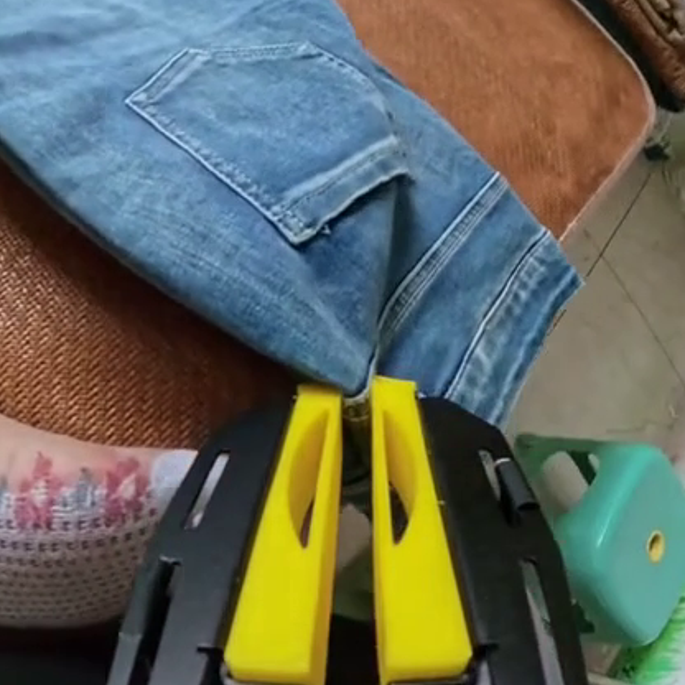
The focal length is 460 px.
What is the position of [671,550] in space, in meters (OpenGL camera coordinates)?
(0.572, -0.350, -0.626)

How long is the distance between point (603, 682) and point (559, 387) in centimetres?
71.1

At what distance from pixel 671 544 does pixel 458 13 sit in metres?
0.86

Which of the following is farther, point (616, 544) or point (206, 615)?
point (616, 544)

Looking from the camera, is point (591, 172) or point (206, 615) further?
point (591, 172)

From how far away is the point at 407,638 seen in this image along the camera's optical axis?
0.06m

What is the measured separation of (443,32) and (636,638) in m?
0.89

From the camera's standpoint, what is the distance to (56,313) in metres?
0.20

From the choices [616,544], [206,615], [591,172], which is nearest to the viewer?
[206,615]

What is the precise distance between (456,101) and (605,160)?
0.23 m

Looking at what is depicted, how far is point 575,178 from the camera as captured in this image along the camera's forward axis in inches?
16.87

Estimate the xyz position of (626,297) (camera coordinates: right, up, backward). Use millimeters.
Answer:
(850, 156, -1240)

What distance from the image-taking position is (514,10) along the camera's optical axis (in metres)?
0.50

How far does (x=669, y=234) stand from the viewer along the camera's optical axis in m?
1.45

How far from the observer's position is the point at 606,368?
44.30 inches

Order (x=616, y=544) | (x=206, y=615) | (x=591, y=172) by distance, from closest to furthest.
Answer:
(x=206, y=615), (x=591, y=172), (x=616, y=544)

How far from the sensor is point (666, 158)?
1.58 meters

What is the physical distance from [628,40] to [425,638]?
0.86 meters

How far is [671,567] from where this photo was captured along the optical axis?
61.8cm

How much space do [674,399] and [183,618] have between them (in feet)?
5.23

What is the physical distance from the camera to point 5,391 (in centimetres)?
18.0

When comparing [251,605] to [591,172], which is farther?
[591,172]

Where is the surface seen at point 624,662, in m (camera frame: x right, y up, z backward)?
(0.631, -0.704, -0.753)
